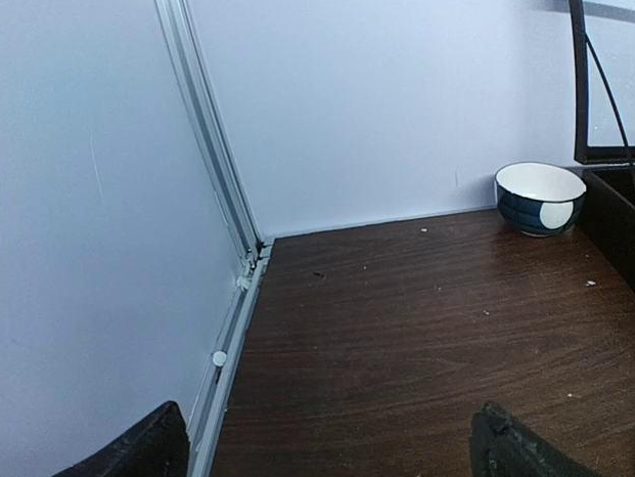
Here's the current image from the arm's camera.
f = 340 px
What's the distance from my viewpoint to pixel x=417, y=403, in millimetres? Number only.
228

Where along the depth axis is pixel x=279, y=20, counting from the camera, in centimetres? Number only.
35.8

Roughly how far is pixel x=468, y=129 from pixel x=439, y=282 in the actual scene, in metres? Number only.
0.212

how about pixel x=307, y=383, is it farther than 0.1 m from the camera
yep

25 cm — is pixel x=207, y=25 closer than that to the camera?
nope

